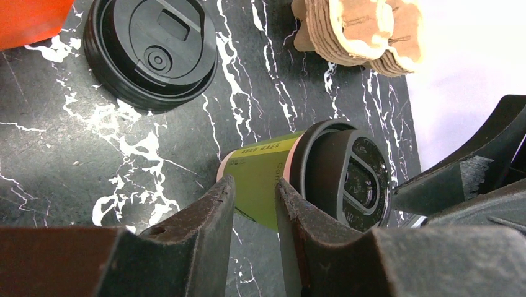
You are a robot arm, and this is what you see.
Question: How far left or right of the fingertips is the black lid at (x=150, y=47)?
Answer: Just about 67mm to the left.

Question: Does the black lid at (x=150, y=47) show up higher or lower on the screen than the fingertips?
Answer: The black lid at (x=150, y=47) is higher in the camera image.

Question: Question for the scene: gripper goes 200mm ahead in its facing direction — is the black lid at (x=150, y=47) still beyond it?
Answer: no

